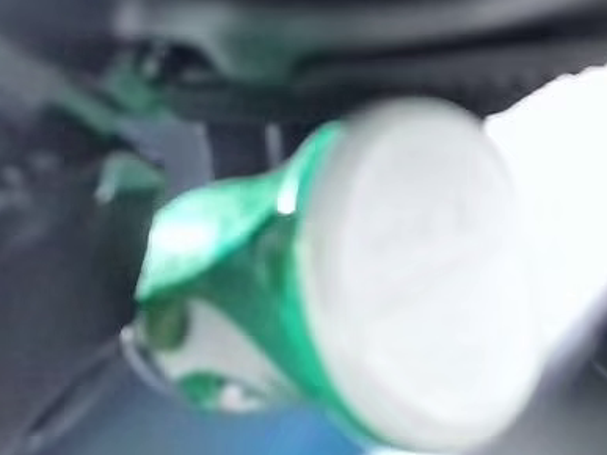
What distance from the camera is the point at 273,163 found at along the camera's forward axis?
10.2cm

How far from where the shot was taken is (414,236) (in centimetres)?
5.7

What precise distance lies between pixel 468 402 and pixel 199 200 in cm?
5.1

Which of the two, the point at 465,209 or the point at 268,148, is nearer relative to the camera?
the point at 465,209

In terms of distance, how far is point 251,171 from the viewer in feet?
0.336

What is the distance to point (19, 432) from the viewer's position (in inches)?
2.60

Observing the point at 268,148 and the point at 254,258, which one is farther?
the point at 268,148

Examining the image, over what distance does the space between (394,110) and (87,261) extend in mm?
42

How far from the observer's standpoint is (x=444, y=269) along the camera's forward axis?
0.057m

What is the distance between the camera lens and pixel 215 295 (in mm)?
70

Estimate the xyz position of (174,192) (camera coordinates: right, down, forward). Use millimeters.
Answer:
(-29, -8, 113)

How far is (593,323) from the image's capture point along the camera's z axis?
443mm

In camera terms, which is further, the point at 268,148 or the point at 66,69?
the point at 268,148

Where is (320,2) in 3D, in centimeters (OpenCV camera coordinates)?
(0.2, -2.5, 5.2)

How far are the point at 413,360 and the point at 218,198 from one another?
0.039 m

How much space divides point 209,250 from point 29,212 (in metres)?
0.024

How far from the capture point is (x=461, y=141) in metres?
0.059

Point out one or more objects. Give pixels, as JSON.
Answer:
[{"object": "white lid", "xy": [413, 275]}]
